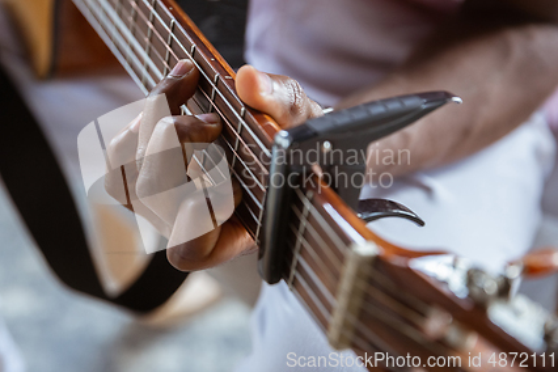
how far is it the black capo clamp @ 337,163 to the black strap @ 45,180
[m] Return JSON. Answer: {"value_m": 0.316}
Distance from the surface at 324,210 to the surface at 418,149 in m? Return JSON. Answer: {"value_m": 0.159}
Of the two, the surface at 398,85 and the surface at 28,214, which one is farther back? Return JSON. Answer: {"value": "surface at 28,214"}
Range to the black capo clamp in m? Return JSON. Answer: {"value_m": 0.241}
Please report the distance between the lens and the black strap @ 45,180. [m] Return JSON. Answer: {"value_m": 0.505}
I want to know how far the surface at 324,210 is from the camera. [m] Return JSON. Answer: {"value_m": 0.227}
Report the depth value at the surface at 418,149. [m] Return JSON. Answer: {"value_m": 0.368}
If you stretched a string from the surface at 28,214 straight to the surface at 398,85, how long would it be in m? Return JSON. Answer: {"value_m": 0.286}
